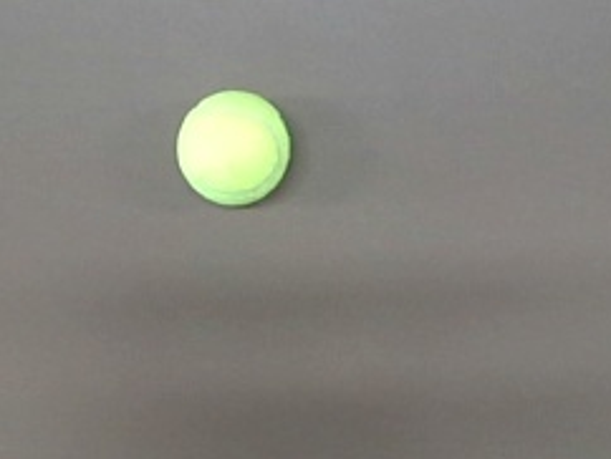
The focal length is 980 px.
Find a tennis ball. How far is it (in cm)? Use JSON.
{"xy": [231, 137], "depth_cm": 55.1}
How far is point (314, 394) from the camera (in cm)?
62.8
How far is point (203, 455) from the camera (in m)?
0.643
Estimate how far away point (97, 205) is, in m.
0.618
